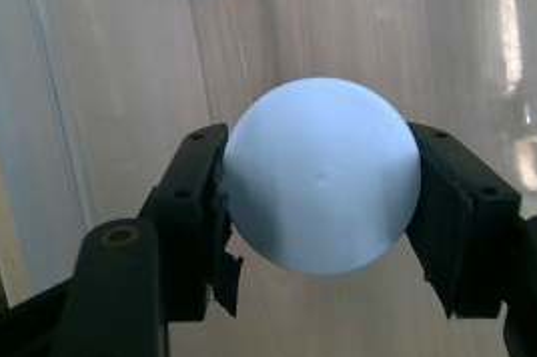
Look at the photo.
the white ball width estimate (mm) = 39
depth of the white ball (mm) = 84
